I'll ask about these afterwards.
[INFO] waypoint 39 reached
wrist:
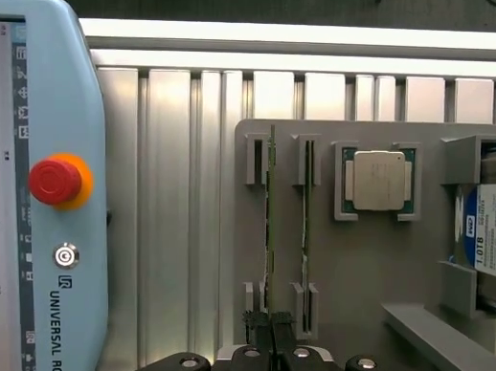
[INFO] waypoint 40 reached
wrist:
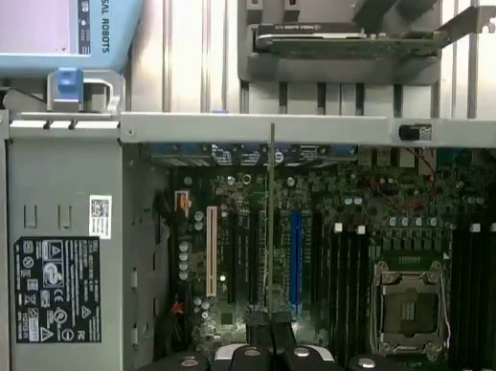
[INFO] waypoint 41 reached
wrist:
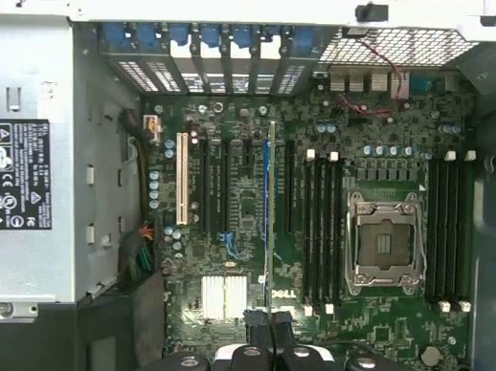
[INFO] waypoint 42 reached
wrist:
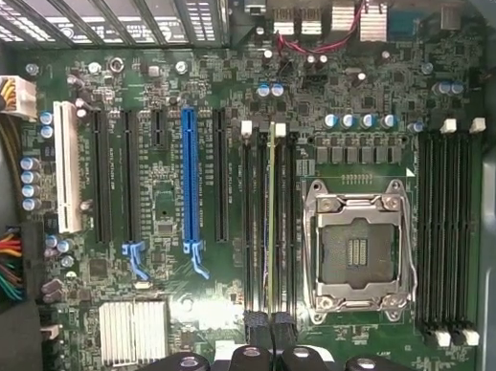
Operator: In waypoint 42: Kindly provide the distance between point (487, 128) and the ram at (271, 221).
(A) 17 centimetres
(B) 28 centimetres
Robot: (A) 17 centimetres
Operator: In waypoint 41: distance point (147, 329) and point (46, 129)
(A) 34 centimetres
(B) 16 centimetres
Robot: (B) 16 centimetres
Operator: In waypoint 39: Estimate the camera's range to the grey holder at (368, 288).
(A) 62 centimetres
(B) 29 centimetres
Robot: (B) 29 centimetres
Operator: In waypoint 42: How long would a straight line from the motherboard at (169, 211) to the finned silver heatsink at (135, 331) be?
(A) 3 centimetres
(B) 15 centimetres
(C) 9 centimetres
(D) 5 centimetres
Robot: (C) 9 centimetres
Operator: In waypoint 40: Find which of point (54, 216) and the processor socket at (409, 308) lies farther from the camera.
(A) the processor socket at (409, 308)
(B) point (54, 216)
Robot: (A) the processor socket at (409, 308)
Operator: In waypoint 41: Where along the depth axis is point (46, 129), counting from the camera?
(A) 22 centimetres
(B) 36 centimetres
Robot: (A) 22 centimetres
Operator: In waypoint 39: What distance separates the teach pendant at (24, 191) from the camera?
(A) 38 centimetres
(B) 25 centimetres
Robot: (B) 25 centimetres
